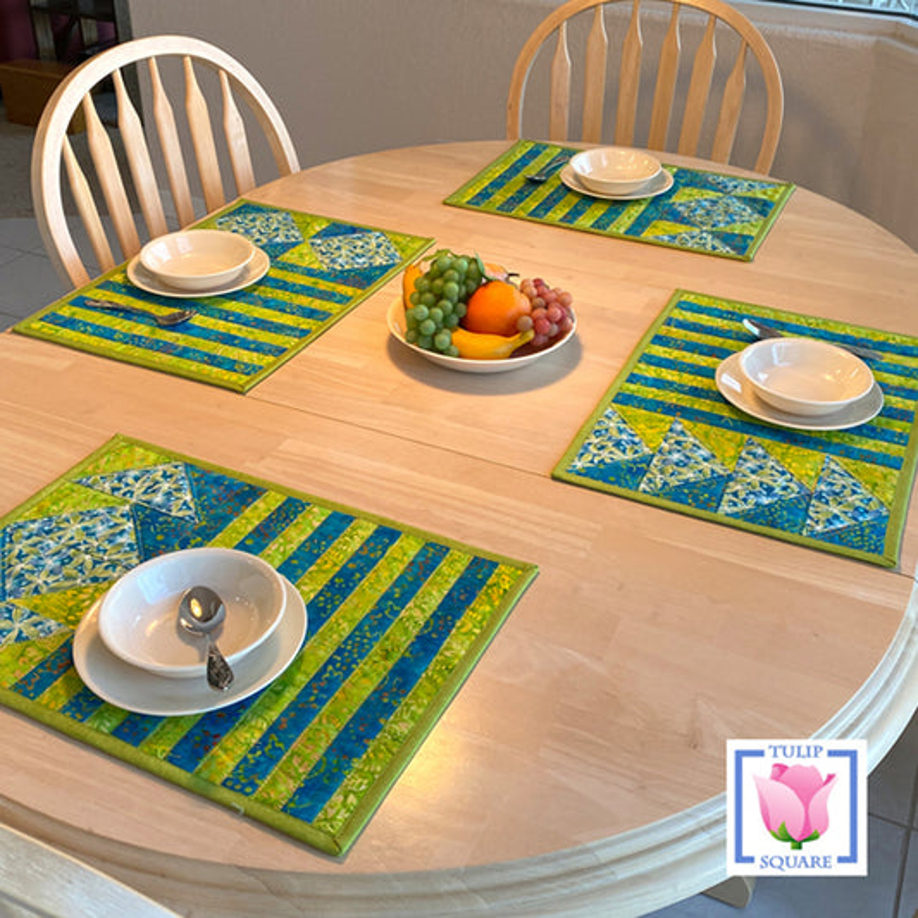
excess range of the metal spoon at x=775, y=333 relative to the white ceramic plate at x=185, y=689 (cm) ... 43
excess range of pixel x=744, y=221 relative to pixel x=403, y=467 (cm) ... 48
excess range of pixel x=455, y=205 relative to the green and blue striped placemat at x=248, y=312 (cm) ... 27
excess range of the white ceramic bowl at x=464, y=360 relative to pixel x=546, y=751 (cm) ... 39
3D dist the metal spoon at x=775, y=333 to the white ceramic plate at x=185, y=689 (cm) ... 79
